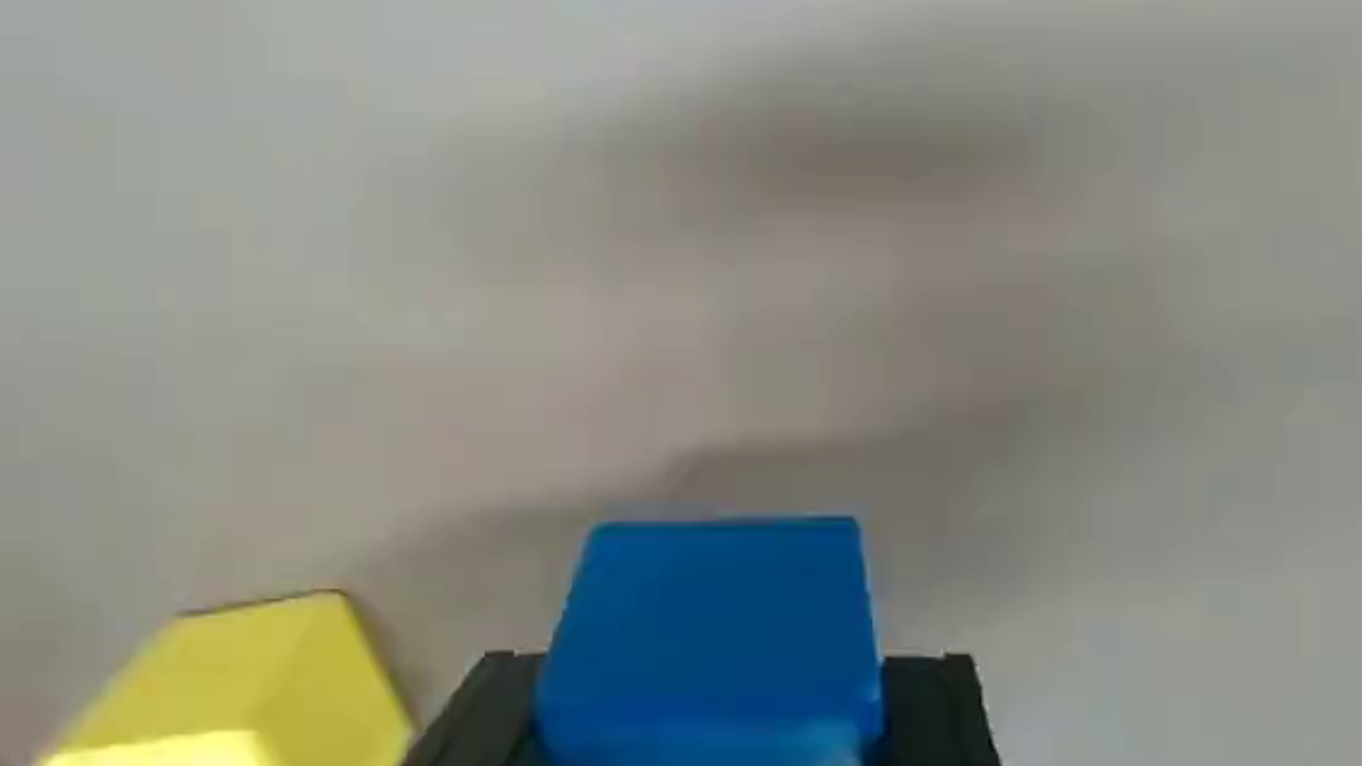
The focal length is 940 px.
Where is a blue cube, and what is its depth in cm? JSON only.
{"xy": [711, 738], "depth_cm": 11.9}
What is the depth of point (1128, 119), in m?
0.187
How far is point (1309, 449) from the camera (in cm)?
21.8
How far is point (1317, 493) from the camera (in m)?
0.222
